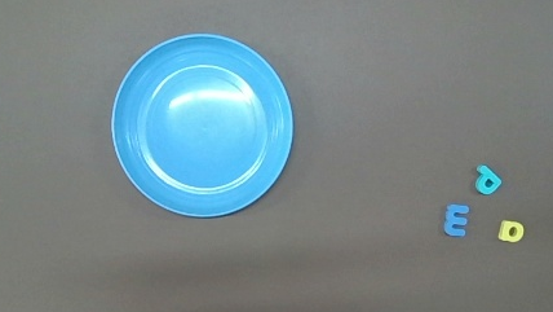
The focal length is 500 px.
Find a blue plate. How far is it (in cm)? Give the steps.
Position in the image: (202, 114)
Opposite edges: (162, 206), (243, 44)
Span in the image = √((243 − 162)² + (206 − 44)²) = 181 px
Real span ≈ 19.7 cm
Depth = focal length × real span / span in the image = 500 × 19.7 / 181 = 54.4 cm
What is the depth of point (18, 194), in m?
0.577
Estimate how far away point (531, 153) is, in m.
0.576
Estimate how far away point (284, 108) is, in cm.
54.8
